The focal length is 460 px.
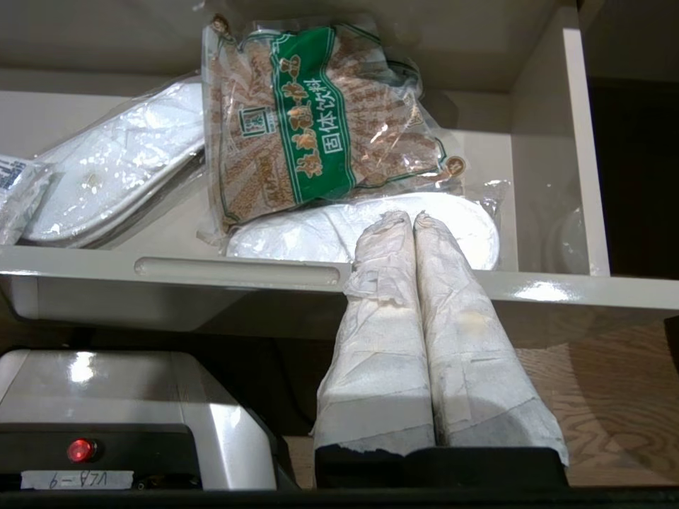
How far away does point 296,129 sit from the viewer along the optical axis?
0.437 meters

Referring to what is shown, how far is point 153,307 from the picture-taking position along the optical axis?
319mm

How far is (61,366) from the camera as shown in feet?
1.971

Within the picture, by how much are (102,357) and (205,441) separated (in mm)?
175

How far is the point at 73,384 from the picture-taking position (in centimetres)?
59.3

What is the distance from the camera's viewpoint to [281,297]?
0.887 ft

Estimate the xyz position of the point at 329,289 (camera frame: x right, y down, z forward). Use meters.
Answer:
(-0.005, 0.020, 0.259)

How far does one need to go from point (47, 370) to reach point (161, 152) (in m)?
0.334

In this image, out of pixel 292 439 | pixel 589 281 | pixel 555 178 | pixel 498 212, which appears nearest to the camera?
pixel 589 281

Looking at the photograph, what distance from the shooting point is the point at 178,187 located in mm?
506

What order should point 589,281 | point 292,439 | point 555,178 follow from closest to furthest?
point 589,281
point 555,178
point 292,439

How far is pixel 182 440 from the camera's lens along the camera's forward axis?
565mm

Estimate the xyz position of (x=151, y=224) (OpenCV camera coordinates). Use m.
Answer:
(-0.199, -0.032, 0.500)

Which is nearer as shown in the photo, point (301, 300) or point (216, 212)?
point (301, 300)

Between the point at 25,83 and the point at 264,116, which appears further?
the point at 25,83

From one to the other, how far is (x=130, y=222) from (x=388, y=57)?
0.318 meters

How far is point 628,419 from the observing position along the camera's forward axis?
832mm

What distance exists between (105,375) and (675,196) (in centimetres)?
114.8

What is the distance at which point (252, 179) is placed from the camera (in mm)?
445

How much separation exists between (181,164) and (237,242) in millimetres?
108

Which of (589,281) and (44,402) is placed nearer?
(589,281)

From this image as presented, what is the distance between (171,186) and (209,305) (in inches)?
9.66

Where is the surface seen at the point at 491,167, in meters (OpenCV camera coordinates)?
(0.173, -0.099, 0.506)
